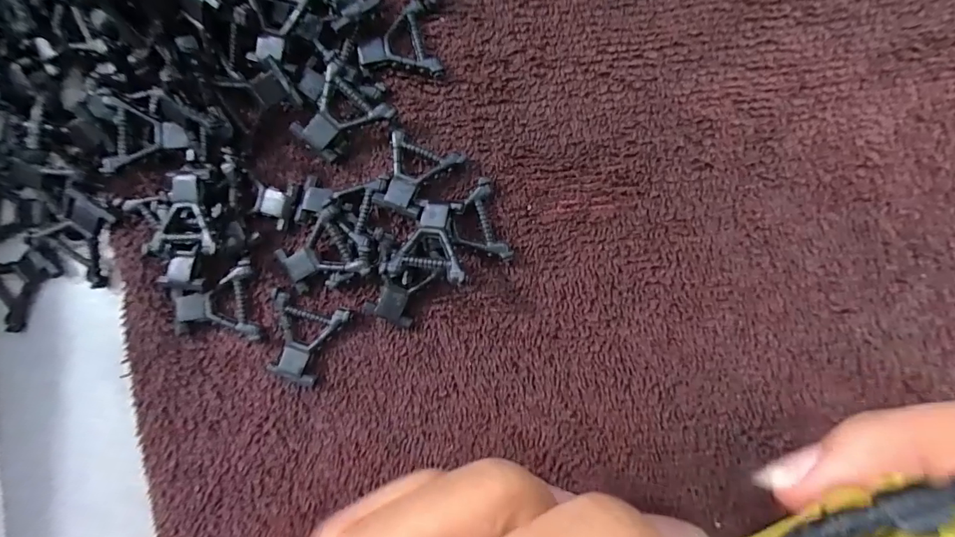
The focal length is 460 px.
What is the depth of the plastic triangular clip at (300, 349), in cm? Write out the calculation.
Edges: (277, 288), (311, 386)
Real size ≈ 2.5 cm
Size in the image = √((311 - 277)² + (386 - 288)²) = 104 px
Depth = focal length × real size / size in the image = 460 × 2.5 / 104 = 11.1 cm
